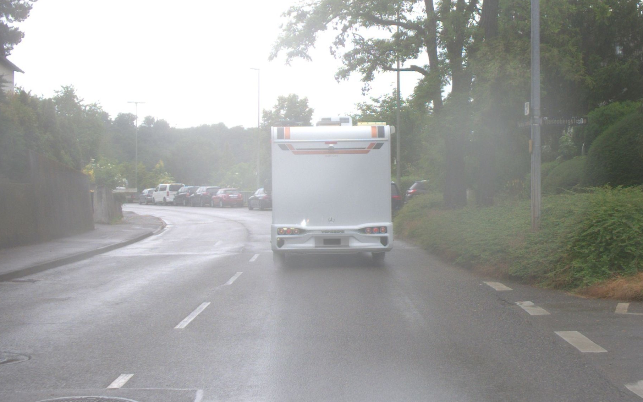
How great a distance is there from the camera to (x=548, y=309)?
15.0 m

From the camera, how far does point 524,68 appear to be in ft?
85.4

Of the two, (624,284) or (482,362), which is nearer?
(482,362)

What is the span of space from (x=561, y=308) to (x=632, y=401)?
5887 millimetres

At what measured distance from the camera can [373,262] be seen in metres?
21.8

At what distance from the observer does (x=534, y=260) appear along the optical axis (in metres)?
18.5

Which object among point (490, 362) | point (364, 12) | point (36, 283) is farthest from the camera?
point (364, 12)

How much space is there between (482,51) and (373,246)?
10838mm

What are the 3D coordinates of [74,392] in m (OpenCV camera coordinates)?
(-1.84, 1.41, 9.05)

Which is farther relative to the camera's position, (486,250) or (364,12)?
(364,12)

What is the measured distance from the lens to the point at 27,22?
1061 inches

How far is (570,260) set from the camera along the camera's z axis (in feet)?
58.4

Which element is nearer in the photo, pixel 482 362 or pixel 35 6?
pixel 482 362

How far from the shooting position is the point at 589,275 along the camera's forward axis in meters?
17.0

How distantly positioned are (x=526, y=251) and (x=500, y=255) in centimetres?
93

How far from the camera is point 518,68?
2579 centimetres

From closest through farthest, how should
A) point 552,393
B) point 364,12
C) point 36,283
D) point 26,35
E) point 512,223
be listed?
point 552,393 < point 36,283 < point 512,223 < point 26,35 < point 364,12

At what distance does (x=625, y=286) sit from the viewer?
16371mm

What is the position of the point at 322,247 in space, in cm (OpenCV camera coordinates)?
(1, 82, 2175)

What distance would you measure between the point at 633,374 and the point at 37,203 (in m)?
22.9

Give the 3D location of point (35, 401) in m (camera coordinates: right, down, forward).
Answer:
(-2.00, 1.40, 8.54)

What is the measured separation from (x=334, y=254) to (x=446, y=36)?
41.4 feet

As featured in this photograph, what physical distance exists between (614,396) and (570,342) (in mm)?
3109
